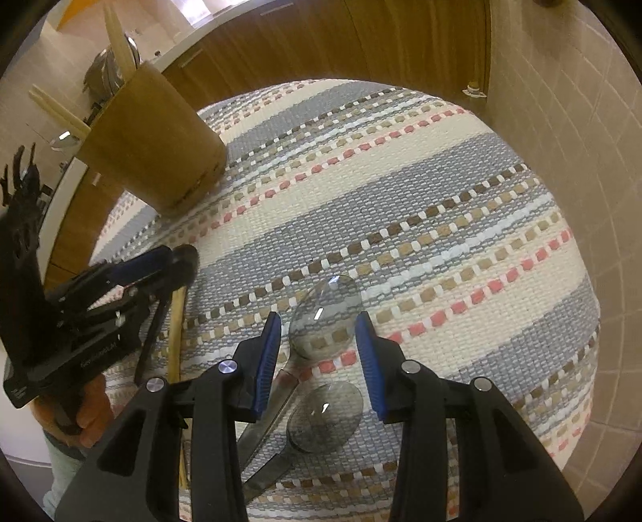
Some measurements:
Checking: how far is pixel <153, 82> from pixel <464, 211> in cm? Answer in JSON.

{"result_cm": 24.7}

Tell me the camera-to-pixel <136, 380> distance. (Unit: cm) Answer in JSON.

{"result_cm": 16.8}

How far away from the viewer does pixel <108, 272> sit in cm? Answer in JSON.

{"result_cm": 14.7}

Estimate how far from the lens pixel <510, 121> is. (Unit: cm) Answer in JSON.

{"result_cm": 49.5}

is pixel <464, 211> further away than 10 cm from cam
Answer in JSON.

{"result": true}

